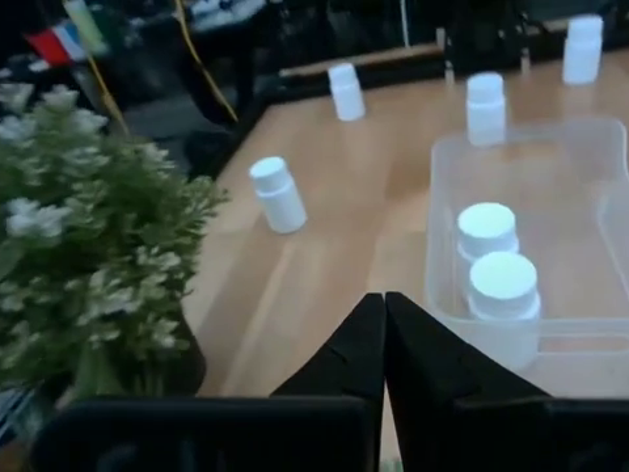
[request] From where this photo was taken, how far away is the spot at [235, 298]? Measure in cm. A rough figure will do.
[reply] The estimated depth of the spot at [235, 298] from the camera is 40 centimeters.
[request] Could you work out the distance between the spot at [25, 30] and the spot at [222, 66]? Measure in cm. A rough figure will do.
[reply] Taking depth into account, the spot at [25, 30] and the spot at [222, 66] are 221 centimeters apart.
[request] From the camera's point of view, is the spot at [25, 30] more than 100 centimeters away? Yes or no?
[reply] Yes.
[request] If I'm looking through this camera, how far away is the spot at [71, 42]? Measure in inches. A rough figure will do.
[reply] The camera is separated from the spot at [71, 42] by 88 inches.
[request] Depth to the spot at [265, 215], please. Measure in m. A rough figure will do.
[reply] The camera sees the spot at [265, 215] at a depth of 0.49 meters.
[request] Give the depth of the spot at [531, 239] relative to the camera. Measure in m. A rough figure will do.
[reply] Measured from the camera, the spot at [531, 239] is 0.35 meters away.
